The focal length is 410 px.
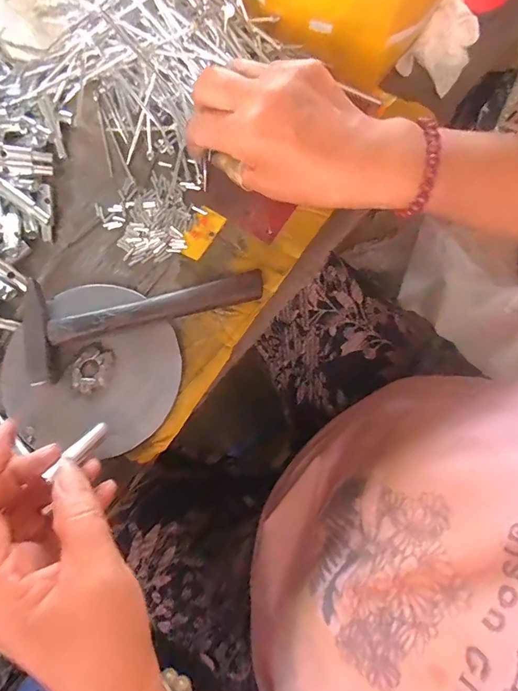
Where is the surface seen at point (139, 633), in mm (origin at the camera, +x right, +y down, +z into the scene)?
(-62, 148, 215)

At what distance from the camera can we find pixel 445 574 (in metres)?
0.242

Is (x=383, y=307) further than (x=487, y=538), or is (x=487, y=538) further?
(x=383, y=307)

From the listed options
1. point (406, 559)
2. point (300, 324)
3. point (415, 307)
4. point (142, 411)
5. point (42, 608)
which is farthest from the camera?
point (415, 307)

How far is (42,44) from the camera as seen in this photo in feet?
1.182

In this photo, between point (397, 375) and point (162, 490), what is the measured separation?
0.931 ft

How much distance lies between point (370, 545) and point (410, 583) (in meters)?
0.034

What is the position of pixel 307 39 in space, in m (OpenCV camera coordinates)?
(0.040, -0.259, 0.346)

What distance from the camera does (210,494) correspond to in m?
0.464

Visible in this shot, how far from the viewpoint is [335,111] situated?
0.269 m

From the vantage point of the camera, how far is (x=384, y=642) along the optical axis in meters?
0.247

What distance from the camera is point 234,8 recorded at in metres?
0.311

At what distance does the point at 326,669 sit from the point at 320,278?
0.346 meters

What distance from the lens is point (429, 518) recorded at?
26.3 cm

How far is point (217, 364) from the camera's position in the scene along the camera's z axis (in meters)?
0.312

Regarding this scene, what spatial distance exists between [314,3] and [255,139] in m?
0.148

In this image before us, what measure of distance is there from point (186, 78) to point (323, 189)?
151 millimetres

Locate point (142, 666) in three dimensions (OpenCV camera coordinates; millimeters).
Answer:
(-59, 160, 210)

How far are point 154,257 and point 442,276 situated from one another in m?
0.549

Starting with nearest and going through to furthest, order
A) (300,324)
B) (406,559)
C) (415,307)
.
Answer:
1. (406,559)
2. (300,324)
3. (415,307)

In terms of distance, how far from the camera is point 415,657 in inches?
9.06

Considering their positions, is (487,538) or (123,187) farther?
(123,187)

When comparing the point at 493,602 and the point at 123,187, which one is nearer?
the point at 493,602
